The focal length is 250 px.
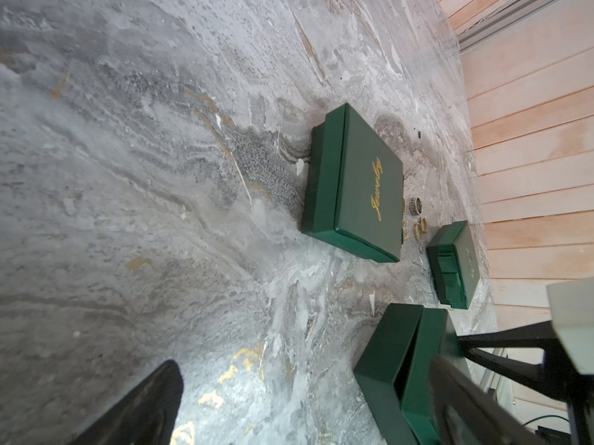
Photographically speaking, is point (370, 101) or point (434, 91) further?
point (434, 91)

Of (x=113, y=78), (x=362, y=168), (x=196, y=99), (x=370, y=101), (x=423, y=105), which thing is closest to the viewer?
(x=113, y=78)

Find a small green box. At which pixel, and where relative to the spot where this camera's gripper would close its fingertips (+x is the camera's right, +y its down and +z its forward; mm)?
(452,265), offset (184, -3, 199)

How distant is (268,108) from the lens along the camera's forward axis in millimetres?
165

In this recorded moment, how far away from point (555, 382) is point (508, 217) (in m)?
0.559

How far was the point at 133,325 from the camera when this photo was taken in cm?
10.2

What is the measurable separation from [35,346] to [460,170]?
0.593 meters

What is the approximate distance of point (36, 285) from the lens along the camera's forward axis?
85 mm

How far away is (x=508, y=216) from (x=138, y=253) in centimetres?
77.3

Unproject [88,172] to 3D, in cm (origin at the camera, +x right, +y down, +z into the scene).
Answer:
(-8.0, -1.8, 9.9)

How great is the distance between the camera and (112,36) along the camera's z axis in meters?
0.110

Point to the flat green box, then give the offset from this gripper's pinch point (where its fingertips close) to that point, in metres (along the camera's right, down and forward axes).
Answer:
(356, 184), offset (0.036, -0.075, 0.067)

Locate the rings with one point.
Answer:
(417,205)

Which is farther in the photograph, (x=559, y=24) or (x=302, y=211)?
(x=559, y=24)

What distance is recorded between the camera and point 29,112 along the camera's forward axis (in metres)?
0.090

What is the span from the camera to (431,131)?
39.1 cm

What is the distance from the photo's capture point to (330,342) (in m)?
0.178

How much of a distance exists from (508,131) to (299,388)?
73.6 cm

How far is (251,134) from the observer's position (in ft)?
0.502

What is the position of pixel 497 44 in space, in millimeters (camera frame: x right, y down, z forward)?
(481, -399, 592)
